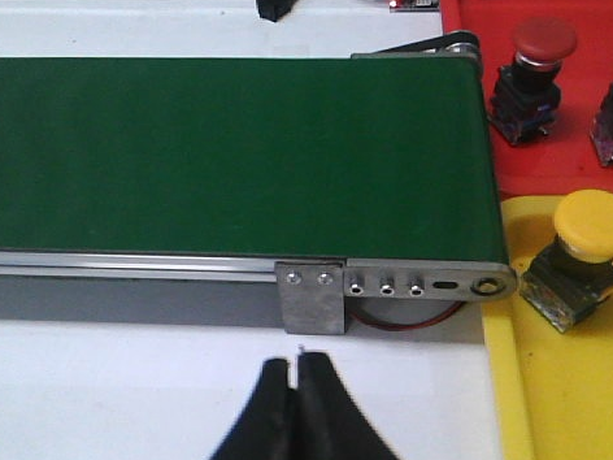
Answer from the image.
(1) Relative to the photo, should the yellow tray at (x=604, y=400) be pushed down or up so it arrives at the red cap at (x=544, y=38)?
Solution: up
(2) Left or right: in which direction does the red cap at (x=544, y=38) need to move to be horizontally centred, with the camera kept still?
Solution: left
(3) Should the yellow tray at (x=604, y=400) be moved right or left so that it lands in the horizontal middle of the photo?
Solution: left
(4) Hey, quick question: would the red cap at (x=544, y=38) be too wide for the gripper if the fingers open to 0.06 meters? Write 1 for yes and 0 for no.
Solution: 0
